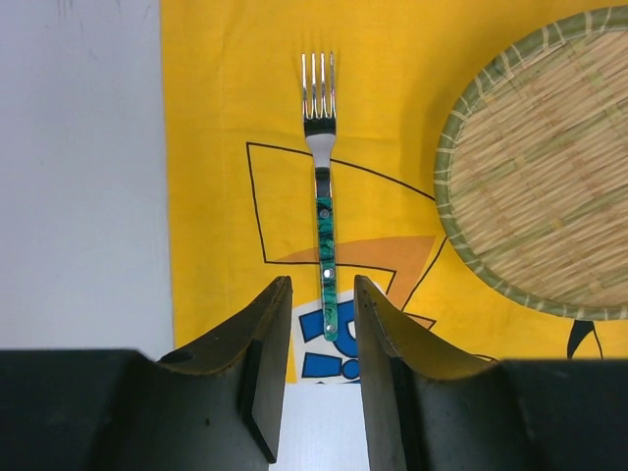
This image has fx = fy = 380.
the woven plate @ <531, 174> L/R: right
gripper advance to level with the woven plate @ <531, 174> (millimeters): 109
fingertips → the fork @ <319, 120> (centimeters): 16.7
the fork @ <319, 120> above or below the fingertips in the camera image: above
